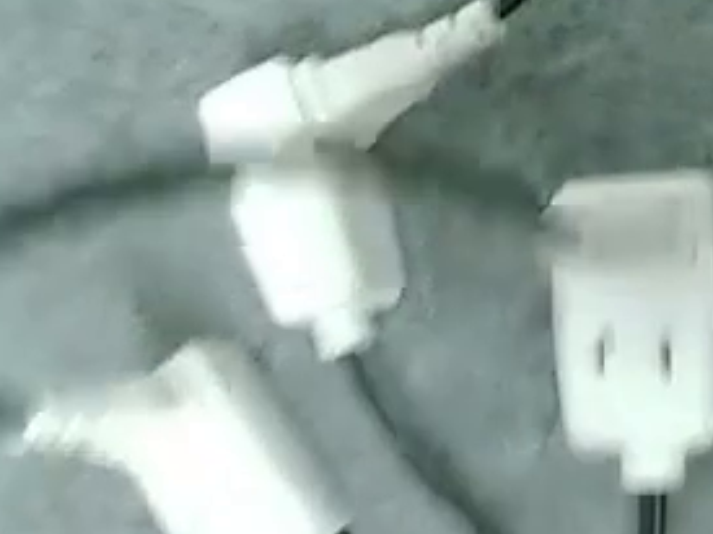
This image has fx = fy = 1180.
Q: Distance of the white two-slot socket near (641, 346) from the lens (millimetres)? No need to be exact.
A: 195 millimetres
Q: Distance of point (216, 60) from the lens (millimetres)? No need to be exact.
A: 257 millimetres
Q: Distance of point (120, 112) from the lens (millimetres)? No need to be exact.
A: 267 millimetres
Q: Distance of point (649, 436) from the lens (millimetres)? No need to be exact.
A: 197 millimetres
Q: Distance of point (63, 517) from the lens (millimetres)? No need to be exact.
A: 268 millimetres
